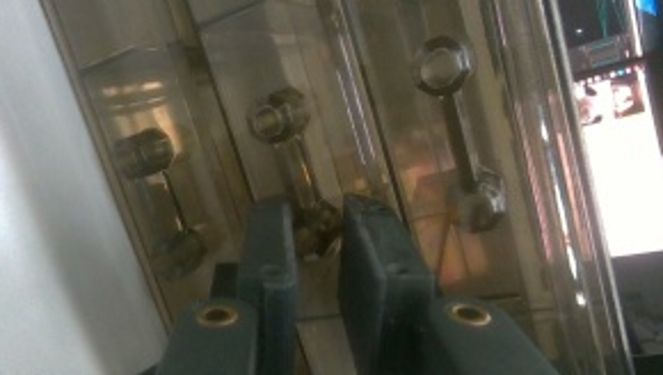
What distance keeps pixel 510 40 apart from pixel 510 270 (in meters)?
0.040

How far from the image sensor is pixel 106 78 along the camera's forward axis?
116mm

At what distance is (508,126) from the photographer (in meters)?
0.094

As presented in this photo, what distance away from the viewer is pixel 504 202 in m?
0.097

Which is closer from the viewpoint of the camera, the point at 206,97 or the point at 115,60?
the point at 206,97

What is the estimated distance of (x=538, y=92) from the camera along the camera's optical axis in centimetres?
9.1

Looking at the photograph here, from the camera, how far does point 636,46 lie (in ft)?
5.871

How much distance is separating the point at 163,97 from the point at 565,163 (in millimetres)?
82

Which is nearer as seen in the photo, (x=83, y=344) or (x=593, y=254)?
(x=593, y=254)

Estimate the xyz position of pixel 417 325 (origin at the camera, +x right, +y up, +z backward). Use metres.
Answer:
(0.013, -0.021, -0.076)

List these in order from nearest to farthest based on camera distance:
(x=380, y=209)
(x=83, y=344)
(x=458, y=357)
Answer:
(x=458, y=357) < (x=380, y=209) < (x=83, y=344)

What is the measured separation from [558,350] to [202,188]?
0.071 meters

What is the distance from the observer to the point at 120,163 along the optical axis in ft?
0.390

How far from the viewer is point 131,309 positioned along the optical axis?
0.128 metres

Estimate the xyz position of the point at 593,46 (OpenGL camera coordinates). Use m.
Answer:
(0.892, 0.483, -1.841)

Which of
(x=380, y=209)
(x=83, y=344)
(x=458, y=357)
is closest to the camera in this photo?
(x=458, y=357)

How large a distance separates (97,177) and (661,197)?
2.024 metres

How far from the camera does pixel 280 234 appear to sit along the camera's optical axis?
0.085 meters

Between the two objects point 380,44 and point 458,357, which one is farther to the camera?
point 380,44

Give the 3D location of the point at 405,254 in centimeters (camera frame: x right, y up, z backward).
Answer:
(1.1, -1.1, -7.9)

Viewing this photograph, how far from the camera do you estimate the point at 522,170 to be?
0.095m

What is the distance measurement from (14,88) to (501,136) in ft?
0.346

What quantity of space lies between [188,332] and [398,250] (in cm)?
3.5
